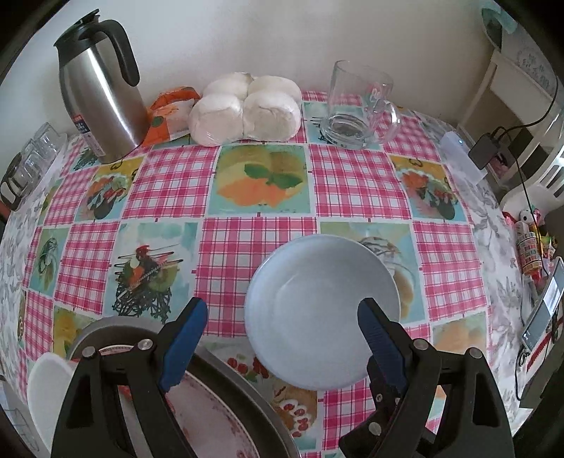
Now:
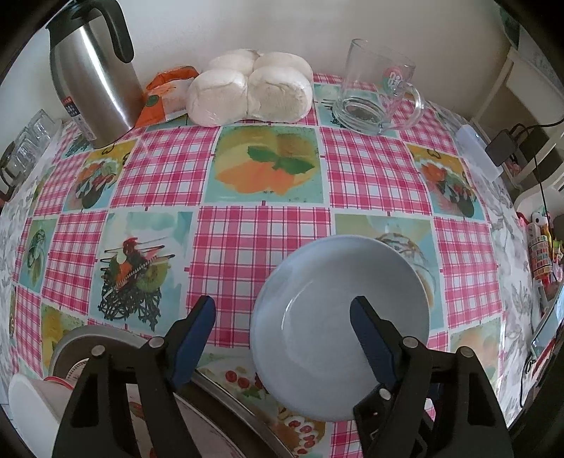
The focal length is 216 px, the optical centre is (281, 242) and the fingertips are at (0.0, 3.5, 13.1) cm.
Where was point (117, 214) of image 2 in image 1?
[129, 224]
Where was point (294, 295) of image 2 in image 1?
[280, 290]
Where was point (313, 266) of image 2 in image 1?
[295, 263]
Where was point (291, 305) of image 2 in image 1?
[282, 297]
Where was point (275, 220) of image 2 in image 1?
[268, 228]
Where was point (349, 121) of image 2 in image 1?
[335, 137]
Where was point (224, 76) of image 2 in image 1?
[222, 102]
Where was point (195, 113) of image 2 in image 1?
[196, 134]
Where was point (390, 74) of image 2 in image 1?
[372, 90]
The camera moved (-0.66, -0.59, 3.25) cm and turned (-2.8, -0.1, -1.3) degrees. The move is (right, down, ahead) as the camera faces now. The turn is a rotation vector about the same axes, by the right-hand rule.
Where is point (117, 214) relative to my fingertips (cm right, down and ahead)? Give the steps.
Same point in image 1: (129, 224)
Lens distortion: too large to triangulate
Estimated depth ≈ 19.1 cm
Right of the camera ≈ -18.4 cm
Down from the camera ≈ -3.2 cm
From the fingertips = (right, down, depth) - fingertips = (-18.4, -3.2, 19.1) - (0.0, 3.5, 13.1) = (-18.4, -6.7, 6.0) cm
Would closing now pinch that exact spot? no
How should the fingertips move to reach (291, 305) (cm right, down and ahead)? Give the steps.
Same point in image 1: (282, 297)
Lens distortion: small
With the camera's turn undone = (282, 297) rotated by (2.8, 0.1, 1.3) degrees = (281, 286)
Parallax in y = 286 - 305 = -19 px
Pixels from centre = 286 - 242 = 44 px
Depth = (focal length * move down - pixels from centre * move ahead) / parallax = (216 * (-0.59) - 44 * 3.25) / (-19) = (-127.44 - 143) / (-19) = -270.44 / (-19) = 14.2 cm
Right of the camera ≈ 0.7 cm
Down from the camera ≈ 4.3 cm
From the fingertips = (right, down, depth) - fingertips = (0.7, 4.3, 14.2) - (0.0, 3.5, 13.1) = (0.7, 0.8, 1.1) cm
Would closing now pinch that exact spot? maybe
